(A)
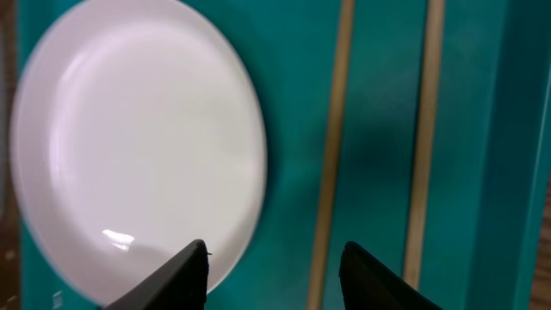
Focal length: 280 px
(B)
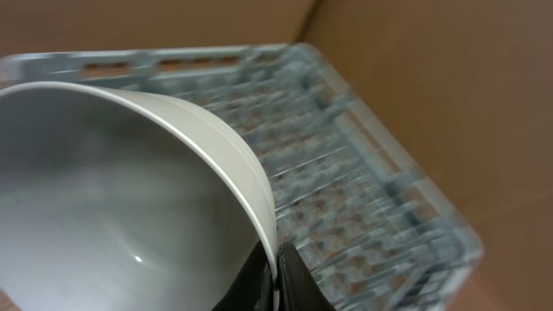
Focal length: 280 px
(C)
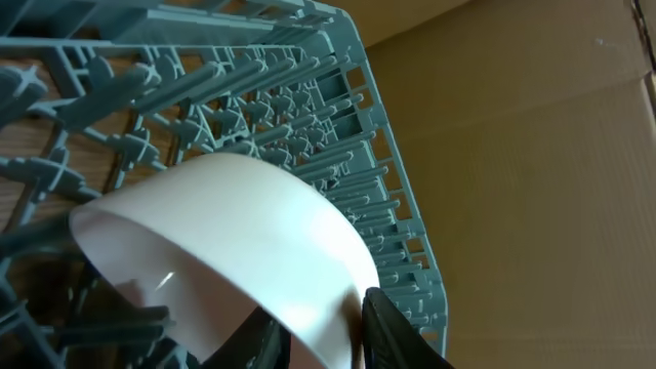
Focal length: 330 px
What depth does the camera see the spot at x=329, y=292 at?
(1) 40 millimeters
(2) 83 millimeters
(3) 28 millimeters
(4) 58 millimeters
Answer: (2)
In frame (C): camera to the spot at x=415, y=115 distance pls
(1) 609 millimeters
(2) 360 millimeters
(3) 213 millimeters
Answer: (1)
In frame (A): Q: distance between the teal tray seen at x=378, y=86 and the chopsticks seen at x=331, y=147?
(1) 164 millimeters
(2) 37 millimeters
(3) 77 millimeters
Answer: (2)
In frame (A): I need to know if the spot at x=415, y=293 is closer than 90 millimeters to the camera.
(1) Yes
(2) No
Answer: (1)
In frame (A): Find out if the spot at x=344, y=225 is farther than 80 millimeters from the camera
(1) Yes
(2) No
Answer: (1)
